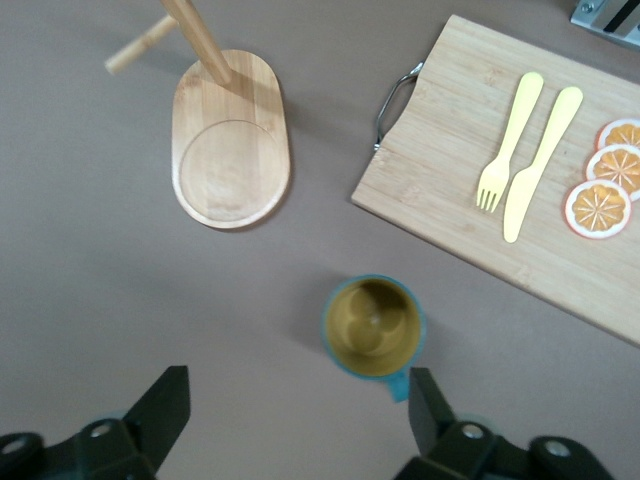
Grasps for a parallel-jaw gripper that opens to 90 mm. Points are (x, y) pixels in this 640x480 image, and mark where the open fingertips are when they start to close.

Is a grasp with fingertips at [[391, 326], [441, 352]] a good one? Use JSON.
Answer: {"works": true}

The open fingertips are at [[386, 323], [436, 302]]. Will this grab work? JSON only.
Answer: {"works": true}

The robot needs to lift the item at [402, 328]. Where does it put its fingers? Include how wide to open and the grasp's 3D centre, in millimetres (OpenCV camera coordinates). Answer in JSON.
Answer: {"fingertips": [[389, 268], [416, 364]], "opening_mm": 88, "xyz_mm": [71, 64, 347]}

